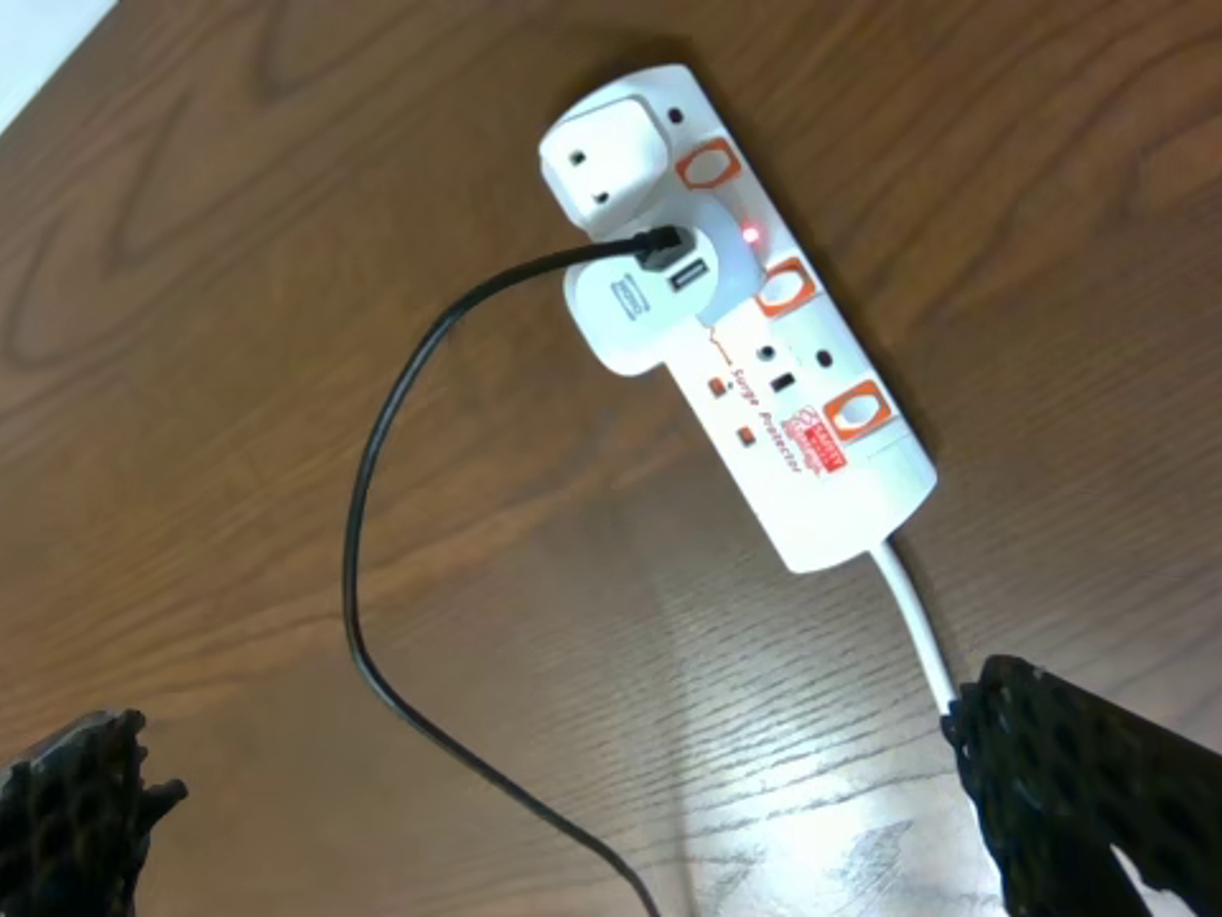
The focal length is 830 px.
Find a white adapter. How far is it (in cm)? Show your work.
Pixel: (645, 166)
Edges: (576, 106), (856, 553)
Size in pixels = sqrt((856 - 576)^2 + (553 - 106)^2) = 527 px
Actual size: about 20.5 cm
Depth = focal length * actual size / size in pixels = 830 * 20.5 / 527 = 32.3 cm
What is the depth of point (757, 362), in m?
0.32
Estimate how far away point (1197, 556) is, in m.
0.29
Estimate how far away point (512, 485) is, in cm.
38.9
